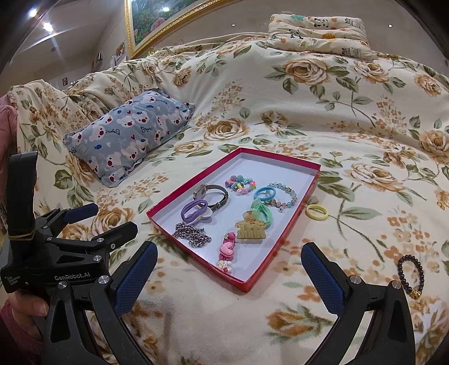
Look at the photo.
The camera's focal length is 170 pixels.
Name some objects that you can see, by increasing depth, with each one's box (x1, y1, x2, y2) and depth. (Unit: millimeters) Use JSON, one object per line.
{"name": "red shallow box", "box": [147, 148, 320, 292], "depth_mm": 212}
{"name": "pink hair clip", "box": [216, 232, 236, 273], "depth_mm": 212}
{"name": "beige hair claw clip", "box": [235, 211, 266, 239], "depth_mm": 225}
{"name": "silver metal chain", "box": [173, 223, 211, 248], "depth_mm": 249}
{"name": "yellow hair tie", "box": [305, 204, 329, 221], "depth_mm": 261}
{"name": "green hair tie", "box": [251, 198, 272, 229], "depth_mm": 270}
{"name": "colorful bead bracelet", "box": [265, 183, 297, 212], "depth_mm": 289}
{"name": "purple hair tie", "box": [180, 199, 208, 223], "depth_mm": 295}
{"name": "wristwatch", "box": [193, 184, 229, 212], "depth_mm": 323}
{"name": "colorful bead bracelet", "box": [225, 175, 256, 195], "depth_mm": 341}
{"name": "blue patterned pillow", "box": [64, 88, 194, 187], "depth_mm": 511}

